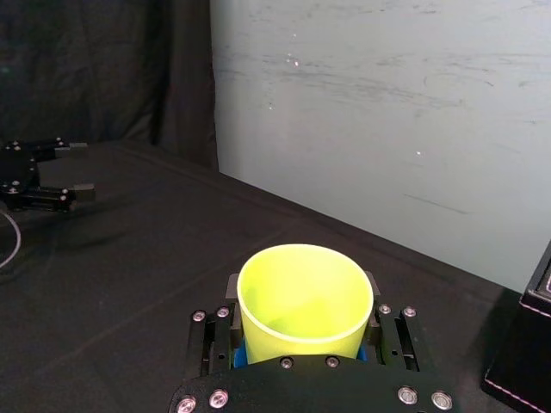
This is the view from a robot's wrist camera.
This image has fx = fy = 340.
Question: Let me check the distance from the surface at x=482, y=210 to the surface at x=73, y=81. [mm] A rough figure will do. Number only.
Answer: 851

Question: What's the range from the camera to the surface at x=213, y=96? [mm] A rough figure will do. Number only.
Answer: 918

Question: Is the surface at x=73, y=81 less than 990 mm from the camera? Yes or no?
Answer: yes

Question: How far does the surface at x=6, y=122 lie from the point of view of this shot? [mm] A rough figure will do. Number only.
Answer: 669

Question: What's the range from the camera to the surface at x=482, y=210? [mm] A rough figure will do. Number only.
Answer: 587

